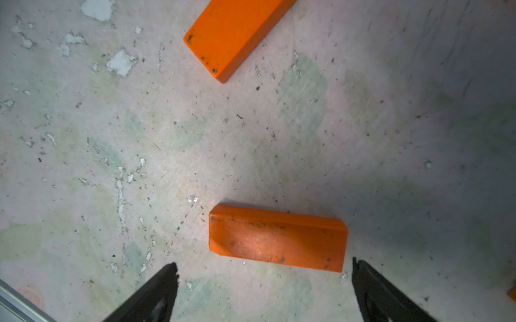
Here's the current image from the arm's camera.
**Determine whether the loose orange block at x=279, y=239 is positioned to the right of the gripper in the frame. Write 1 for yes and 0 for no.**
1

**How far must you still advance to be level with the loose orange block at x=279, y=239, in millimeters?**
22

